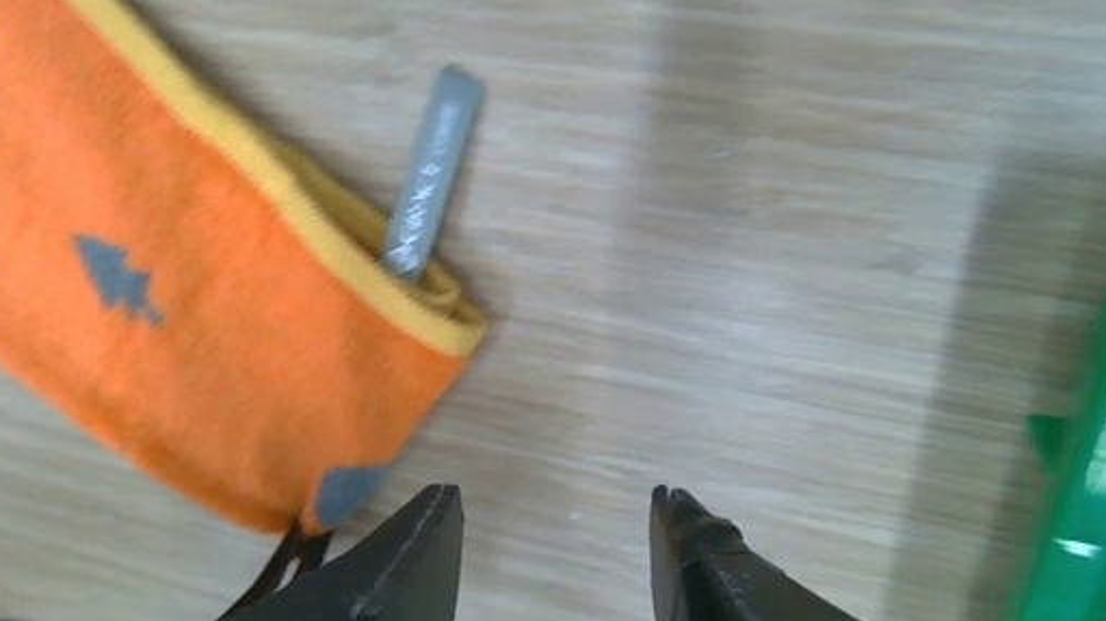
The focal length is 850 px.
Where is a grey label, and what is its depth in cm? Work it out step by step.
Position in the image: (457, 96)
Edge pixels: (398, 275), (464, 71)
Size in the image = sqrt((464 - 398)^2 + (275 - 71)^2) = 214 px
Actual size ≈ 5.8 cm
Depth = focal length * actual size / size in the image = 850 * 5.8 / 214 = 23.0 cm
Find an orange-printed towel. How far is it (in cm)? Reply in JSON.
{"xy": [148, 258], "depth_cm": 25.9}
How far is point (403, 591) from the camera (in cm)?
9.2
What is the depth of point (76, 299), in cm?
27.4
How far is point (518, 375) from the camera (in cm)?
25.4
